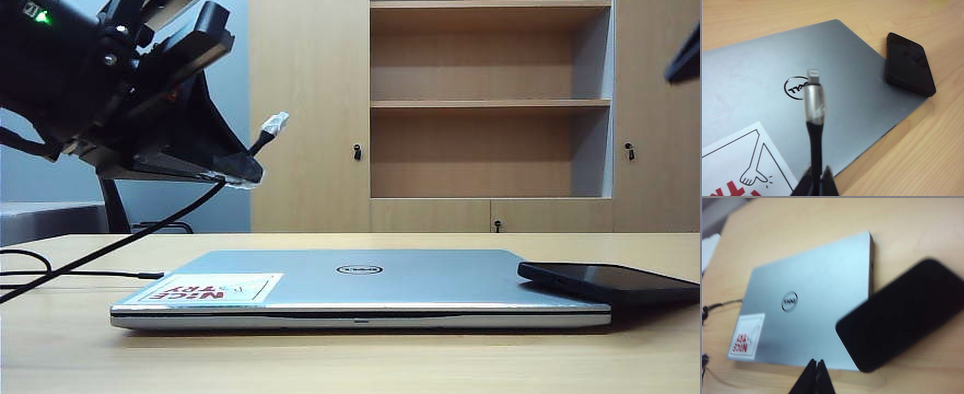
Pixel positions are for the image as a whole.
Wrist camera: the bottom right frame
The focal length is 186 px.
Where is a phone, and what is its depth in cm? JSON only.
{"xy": [902, 314], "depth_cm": 22.9}
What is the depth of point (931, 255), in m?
0.26
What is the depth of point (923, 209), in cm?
30.0
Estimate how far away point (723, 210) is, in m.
2.10
